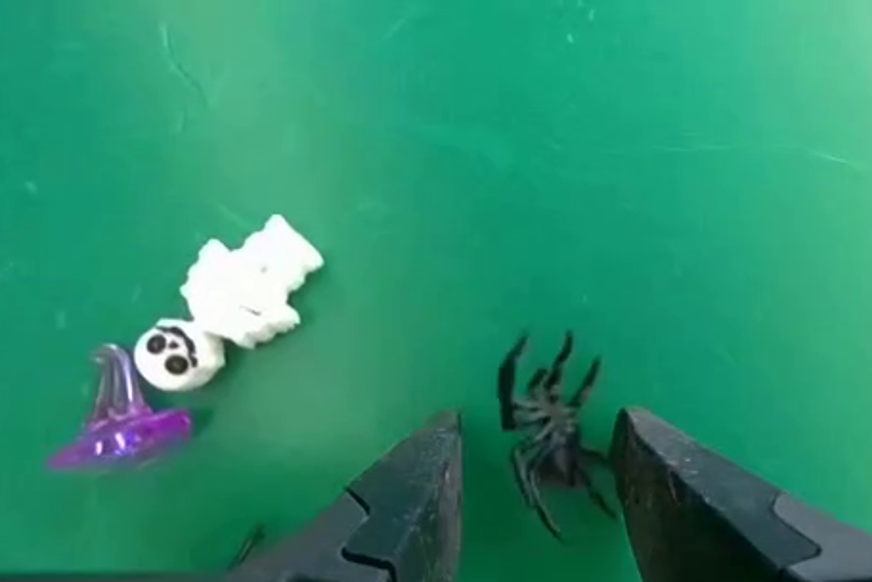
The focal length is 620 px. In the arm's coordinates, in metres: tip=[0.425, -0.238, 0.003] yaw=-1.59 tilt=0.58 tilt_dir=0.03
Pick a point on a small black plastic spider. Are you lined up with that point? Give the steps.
Small black plastic spider: pixel (551, 431)
Going straight down, the gripper lands at: (554, 447)
Offset right in the picture ≈ -0.001 m
Offset up in the picture ≈ 0.002 m
Picture right, in the arm's axes = (cos(yaw), sin(yaw)) = (cos(-1.59), sin(-1.59)) = (-0.019, -1.000)
Picture up, in the arm's axes = (-sin(yaw), cos(yaw)) = (1.000, -0.019)
Move = offset right * picture right + offset up * picture up = -0.001 * (-0.019, -1.000) + 0.002 * (1.000, -0.019) = (0.002, 0.001) m
Goal = tip + move = (0.425, -0.238) + (0.002, 0.001) = (0.427, -0.237) m
Distance to move = sqrt(0.002^2 + 0.001^2) = 0.002 m
Lined up (within 0.02 m)? 0.002 < 0.02, so yes
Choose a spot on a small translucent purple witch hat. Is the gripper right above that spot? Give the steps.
Small translucent purple witch hat: pixel (123, 420)
Going straight down, the gripper lands at: (554, 447)
Offset right in the picture ≈ -0.076 m
Offset up in the picture ≈ 0.004 m
Picture right, in the arm's axes = (cos(yaw), sin(yaw)) = (cos(-1.59), sin(-1.59)) = (-0.019, -1.000)
Picture up, in the arm's axes = (-sin(yaw), cos(yaw)) = (1.000, -0.019)
Move = offset right * picture right + offset up * picture up = -0.076 * (-0.019, -1.000) + 0.004 * (1.000, -0.019) = (0.005, 0.076) m
Goal = tip + move = (0.425, -0.238) + (0.005, 0.076) = (0.430, -0.162) m
Distance to move = sqrt(0.005^2 + 0.076^2) = 0.076 m
Lined up (within 0.02 m)? 0.076 >= 0.02, so no
